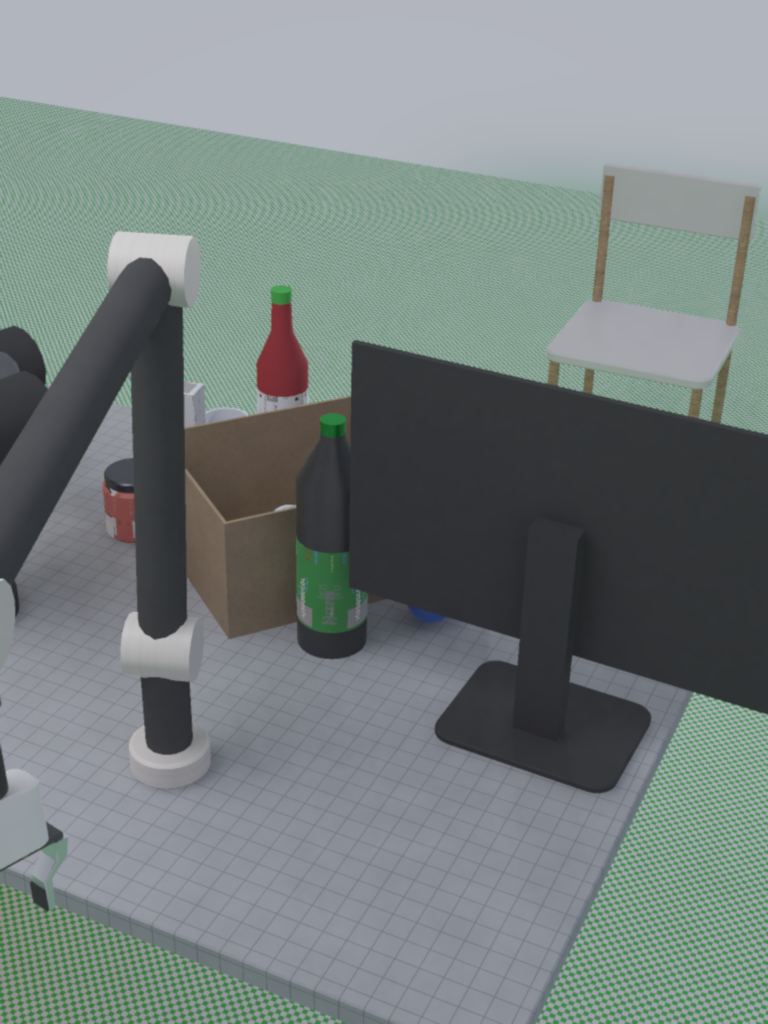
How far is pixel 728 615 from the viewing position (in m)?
1.502

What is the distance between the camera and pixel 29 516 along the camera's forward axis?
1084 mm

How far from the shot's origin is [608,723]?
1682 millimetres

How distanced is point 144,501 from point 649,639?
21.98 inches

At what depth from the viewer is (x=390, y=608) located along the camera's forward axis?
1894mm

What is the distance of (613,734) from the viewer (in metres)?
1.665

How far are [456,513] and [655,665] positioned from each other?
273 millimetres

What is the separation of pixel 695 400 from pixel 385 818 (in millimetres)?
2351

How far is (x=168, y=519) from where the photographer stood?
1456mm

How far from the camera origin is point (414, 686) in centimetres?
175.1

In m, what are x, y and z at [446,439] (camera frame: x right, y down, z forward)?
(0.068, -0.079, 1.567)

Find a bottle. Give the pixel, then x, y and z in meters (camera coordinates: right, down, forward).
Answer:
(327, 550), at (-0.067, 0.046, 1.715)

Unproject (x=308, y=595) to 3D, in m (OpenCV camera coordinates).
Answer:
(-0.092, 0.102, 1.759)

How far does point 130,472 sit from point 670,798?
4.921ft

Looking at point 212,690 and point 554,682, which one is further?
point 212,690

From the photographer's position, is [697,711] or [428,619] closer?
[428,619]

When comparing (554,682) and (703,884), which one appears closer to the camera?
(554,682)

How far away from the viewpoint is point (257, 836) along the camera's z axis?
4.994 feet
